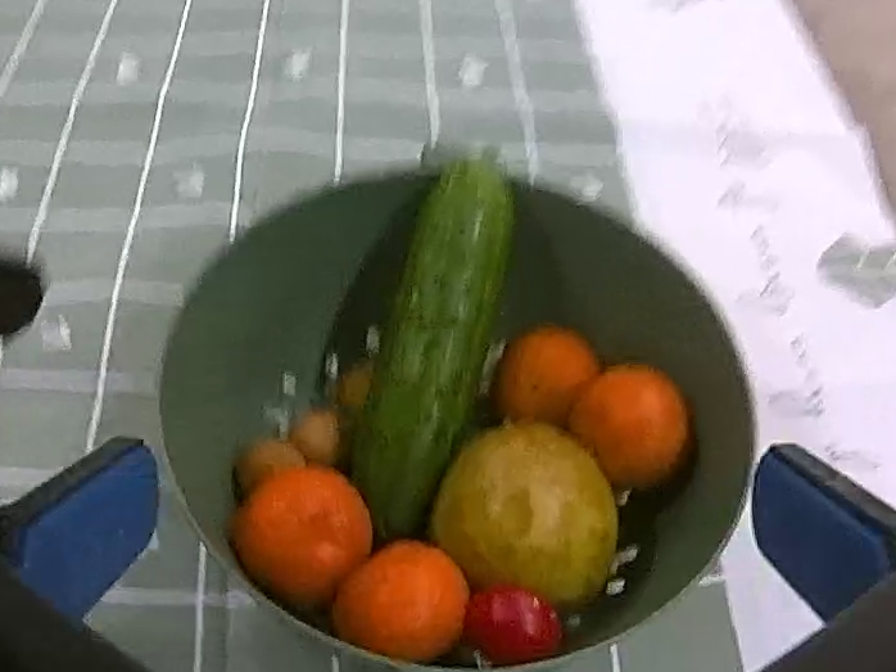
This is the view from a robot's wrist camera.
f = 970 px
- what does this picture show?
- A green bowl of produce, including a cucumber and several orange fruits, seen between two blue gripper fingers.
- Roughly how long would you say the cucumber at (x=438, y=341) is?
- My estimate is 0.140 m.
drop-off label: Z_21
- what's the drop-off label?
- Z_21
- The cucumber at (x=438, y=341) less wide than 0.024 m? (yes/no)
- no
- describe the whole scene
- A dark green bowl sits on a grey-green cloth with white lines, with a white printed strip to the right. Inside are a cucumber, four orange citrus-like fruits, a large yellow-green round fruit, a small red one and a few small brownish round items. Blue and black gripper fingers show at the lower left and right edges.
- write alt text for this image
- Green bowl of mixed fruit and vegetables between blue gripper fingers.
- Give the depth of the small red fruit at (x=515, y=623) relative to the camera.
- I'd estimate 0.272 m.
